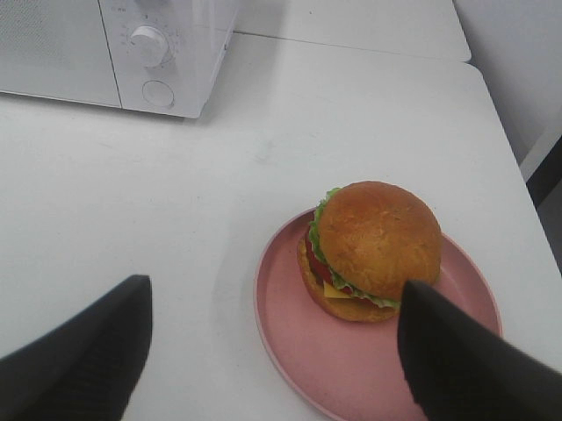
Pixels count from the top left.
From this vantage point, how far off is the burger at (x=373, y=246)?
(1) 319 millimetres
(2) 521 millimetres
1
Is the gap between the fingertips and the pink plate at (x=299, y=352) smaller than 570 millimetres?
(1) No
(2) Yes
2
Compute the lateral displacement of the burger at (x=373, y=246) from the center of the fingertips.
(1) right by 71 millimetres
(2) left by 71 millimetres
1
